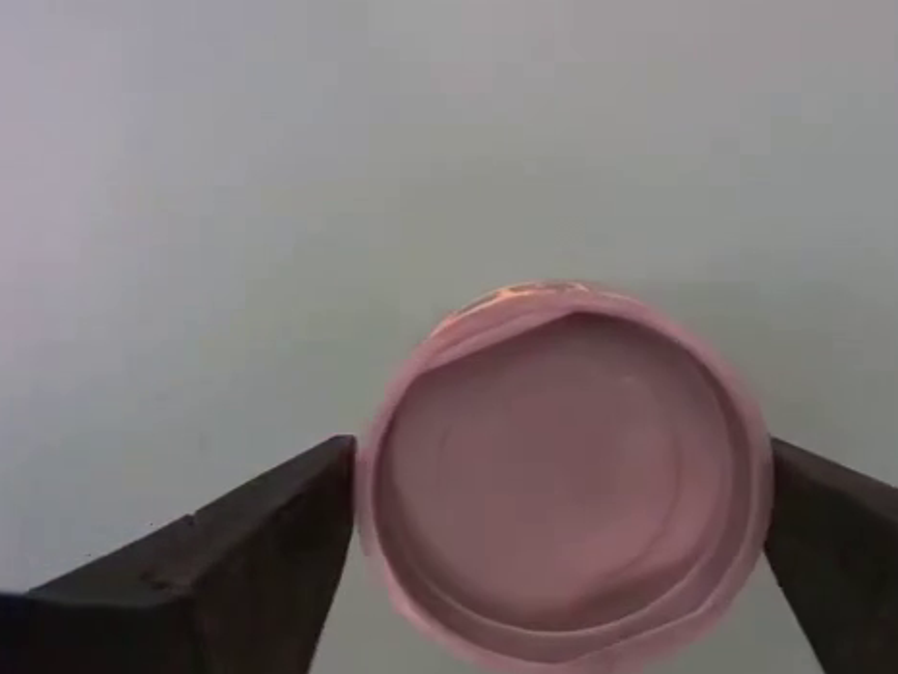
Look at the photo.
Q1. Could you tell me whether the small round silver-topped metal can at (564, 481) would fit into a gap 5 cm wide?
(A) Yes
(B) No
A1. B

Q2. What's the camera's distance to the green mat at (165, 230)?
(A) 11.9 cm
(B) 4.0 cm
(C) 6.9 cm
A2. A

